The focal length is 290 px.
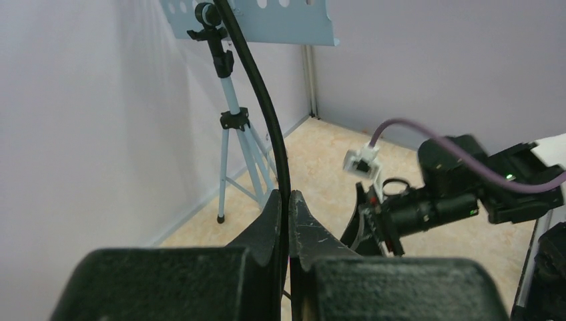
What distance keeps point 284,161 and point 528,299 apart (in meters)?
0.631

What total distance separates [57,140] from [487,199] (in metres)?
0.695

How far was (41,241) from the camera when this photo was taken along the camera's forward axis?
562mm

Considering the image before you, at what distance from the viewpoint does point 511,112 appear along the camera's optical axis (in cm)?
69.8

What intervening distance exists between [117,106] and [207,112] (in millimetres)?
228

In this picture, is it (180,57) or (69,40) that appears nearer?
(69,40)

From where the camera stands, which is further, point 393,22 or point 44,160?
point 393,22

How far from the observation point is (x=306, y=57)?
97.7 cm

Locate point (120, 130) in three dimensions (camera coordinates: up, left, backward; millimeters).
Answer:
(64, 355, -608)

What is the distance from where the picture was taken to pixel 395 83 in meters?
0.852

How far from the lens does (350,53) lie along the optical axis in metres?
0.892

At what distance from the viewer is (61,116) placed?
1.707 feet

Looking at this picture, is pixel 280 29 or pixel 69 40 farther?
pixel 69 40

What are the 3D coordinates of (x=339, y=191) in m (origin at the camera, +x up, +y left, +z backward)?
(-0.085, -0.141, -0.789)

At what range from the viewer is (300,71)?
100.1cm

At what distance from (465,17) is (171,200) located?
0.843 m

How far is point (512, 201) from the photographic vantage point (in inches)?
12.83

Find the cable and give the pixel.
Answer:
(264, 100)
